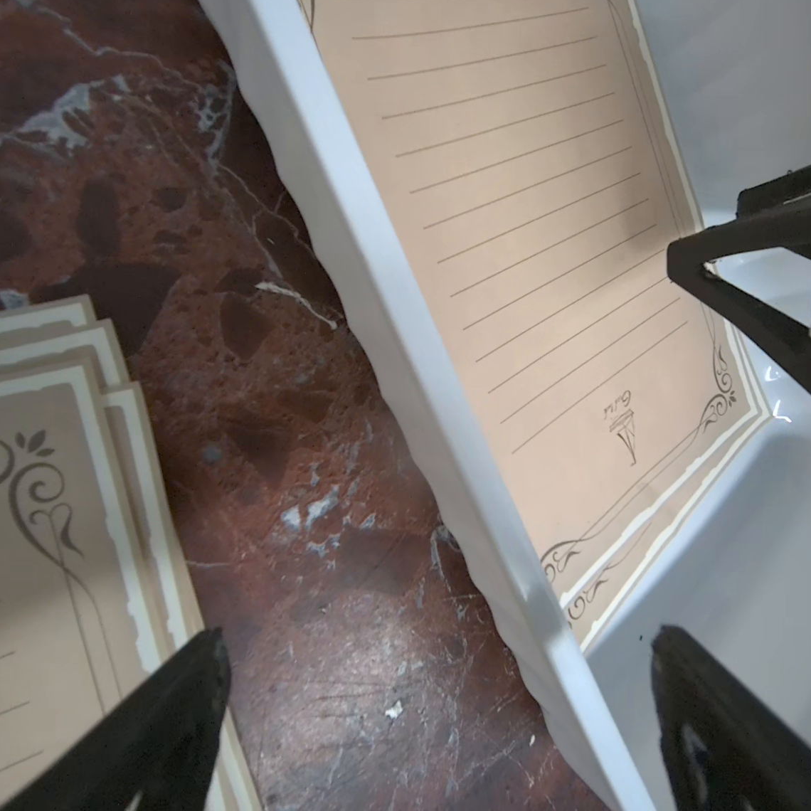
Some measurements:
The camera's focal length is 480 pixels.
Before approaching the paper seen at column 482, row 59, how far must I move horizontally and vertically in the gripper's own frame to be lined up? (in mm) 17 mm right, then 109 mm up.
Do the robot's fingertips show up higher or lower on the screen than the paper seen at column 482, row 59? Lower.
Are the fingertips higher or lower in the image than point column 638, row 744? Higher.
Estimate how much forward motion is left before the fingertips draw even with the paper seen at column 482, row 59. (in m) 0.157 m.
